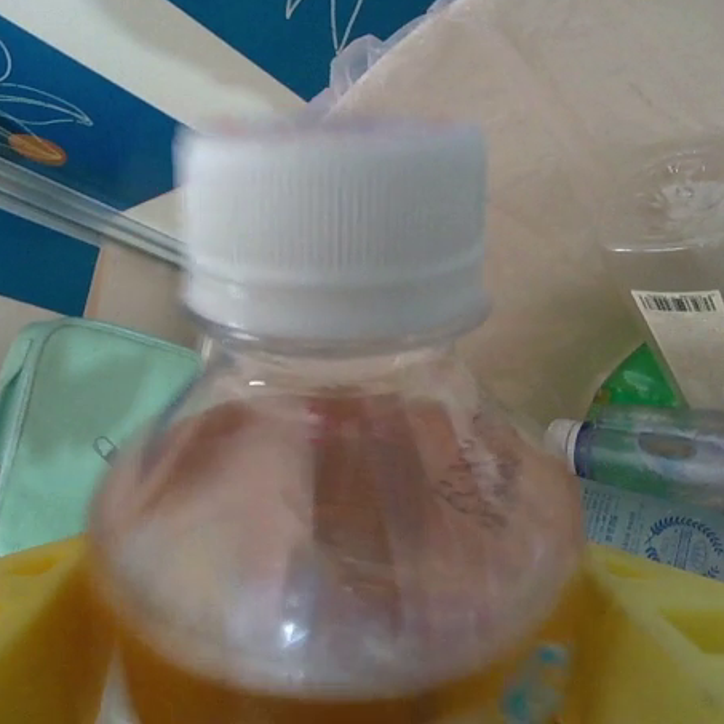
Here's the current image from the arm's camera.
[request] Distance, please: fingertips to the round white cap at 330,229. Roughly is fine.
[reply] Around 0.05 m, I'd say.
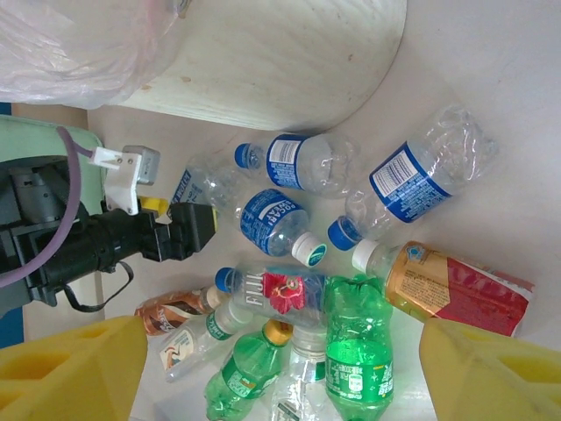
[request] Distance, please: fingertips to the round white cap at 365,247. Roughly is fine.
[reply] Around 0.23 m, I'd say.
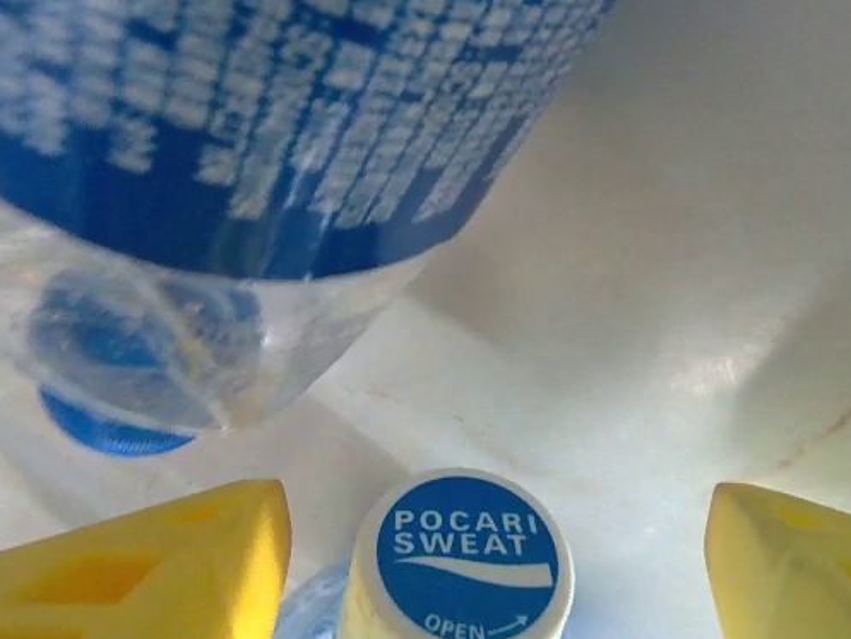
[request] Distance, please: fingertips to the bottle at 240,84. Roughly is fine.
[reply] Around 0.07 m, I'd say.
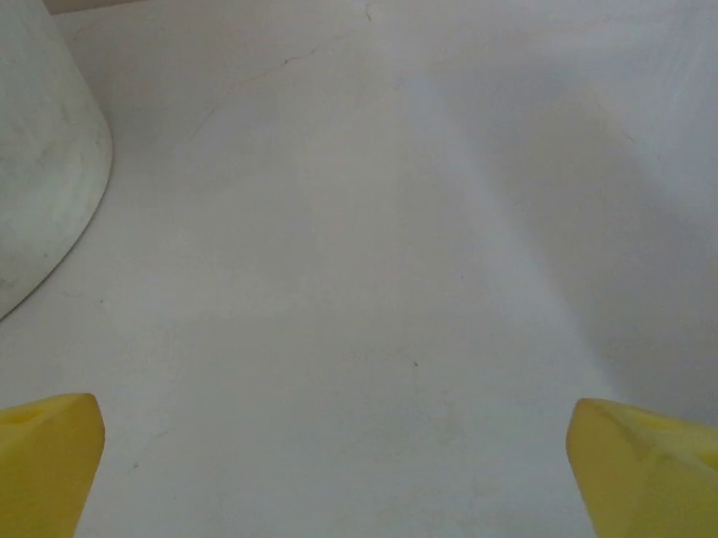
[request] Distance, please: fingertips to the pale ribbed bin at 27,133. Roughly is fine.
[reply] Around 0.17 m, I'd say.
